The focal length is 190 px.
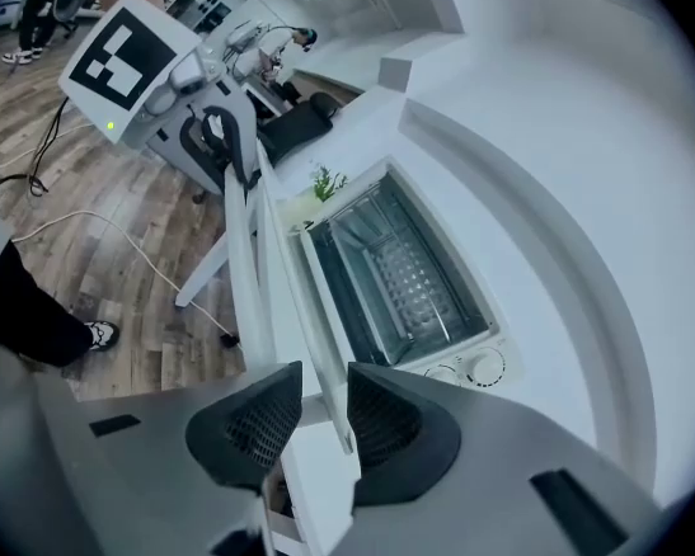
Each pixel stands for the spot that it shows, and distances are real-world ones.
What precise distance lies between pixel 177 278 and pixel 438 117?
1593 mm

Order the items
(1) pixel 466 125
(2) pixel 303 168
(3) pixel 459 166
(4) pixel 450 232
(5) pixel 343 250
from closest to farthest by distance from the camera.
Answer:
1. (4) pixel 450 232
2. (5) pixel 343 250
3. (1) pixel 466 125
4. (3) pixel 459 166
5. (2) pixel 303 168

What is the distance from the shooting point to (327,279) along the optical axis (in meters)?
0.372

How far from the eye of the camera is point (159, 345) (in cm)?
55.6

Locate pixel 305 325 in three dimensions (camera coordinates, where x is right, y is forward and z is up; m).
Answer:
(-0.027, 0.123, -0.032)

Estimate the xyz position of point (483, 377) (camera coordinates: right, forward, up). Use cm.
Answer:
(17.1, 20.2, -12.4)

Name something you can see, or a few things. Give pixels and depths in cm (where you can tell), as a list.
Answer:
- toaster oven (455,361): 23.2 cm
- dark grey-tinted glass door (398,284)

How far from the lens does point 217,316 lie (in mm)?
863

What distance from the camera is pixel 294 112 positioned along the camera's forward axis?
1.170m

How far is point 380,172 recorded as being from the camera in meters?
0.335

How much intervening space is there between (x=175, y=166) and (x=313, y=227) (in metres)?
0.292

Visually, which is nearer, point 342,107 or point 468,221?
point 468,221

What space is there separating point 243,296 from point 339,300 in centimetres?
25.1

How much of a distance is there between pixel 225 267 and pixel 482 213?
136.3 centimetres

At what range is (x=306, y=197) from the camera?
468mm

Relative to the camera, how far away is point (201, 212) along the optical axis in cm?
103.7

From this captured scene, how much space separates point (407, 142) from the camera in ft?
3.247

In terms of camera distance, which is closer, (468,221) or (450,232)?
(450,232)
